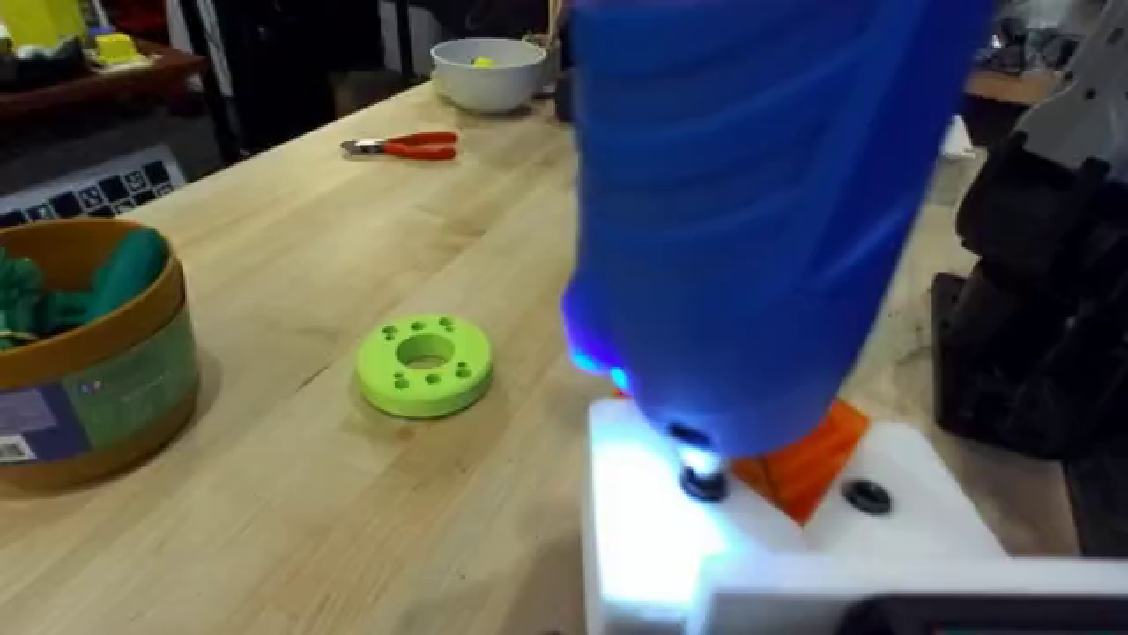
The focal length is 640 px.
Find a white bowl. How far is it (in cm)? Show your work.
Position in the image: (485, 71)
Edges: (432, 75), (543, 75)
Apparent size = 543 - 432 = 111 px
Actual size ~ 14.5 cm
Depth = focal length * actual size / apparent size = 640 * 14.5 / 111 = 83.6 cm
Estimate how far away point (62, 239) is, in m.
0.387
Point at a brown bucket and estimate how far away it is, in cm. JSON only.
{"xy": [89, 381], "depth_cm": 31.4}
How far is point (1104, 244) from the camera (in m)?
0.339
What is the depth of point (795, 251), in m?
0.075
